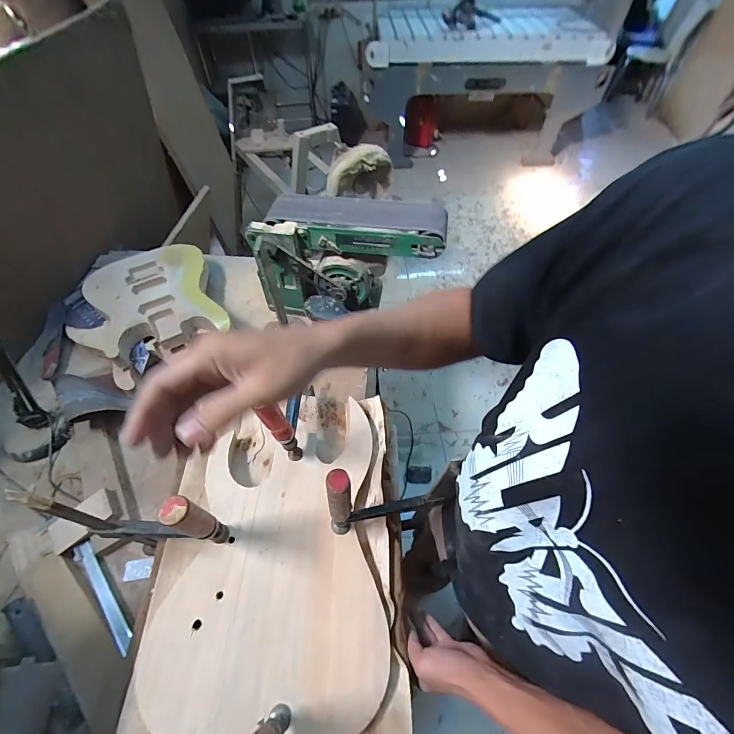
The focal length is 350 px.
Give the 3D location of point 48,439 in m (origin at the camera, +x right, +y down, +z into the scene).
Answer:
(-0.679, 0.153, 0.734)

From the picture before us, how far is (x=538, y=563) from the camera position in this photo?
30.2 cm

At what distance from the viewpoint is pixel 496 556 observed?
33.7 centimetres

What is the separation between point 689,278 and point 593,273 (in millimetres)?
51

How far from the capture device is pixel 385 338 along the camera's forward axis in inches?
13.38

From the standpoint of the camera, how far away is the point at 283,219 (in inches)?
29.91

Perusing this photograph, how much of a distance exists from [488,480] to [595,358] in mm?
146

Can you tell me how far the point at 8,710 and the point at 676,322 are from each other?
0.65 meters

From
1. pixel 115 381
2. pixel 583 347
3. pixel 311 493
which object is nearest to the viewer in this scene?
pixel 583 347

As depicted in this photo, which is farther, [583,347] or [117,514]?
[117,514]

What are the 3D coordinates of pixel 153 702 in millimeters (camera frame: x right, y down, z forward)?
(-237, 372, 389)

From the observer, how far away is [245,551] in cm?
48.3

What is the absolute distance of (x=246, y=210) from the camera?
193.2cm

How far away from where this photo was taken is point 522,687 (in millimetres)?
404

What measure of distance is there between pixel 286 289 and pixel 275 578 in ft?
2.09

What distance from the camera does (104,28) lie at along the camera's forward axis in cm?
97.5

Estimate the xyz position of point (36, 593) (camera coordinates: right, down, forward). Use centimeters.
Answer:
(-54.6, 37.2, 57.2)

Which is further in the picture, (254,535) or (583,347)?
(254,535)

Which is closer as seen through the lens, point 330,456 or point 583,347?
point 583,347

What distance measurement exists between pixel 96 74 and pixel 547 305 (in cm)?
153.2

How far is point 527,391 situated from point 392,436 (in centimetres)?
40.9

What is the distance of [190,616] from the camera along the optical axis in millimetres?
434

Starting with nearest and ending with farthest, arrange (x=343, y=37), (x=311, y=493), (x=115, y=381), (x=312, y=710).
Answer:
(x=312, y=710) < (x=311, y=493) < (x=115, y=381) < (x=343, y=37)
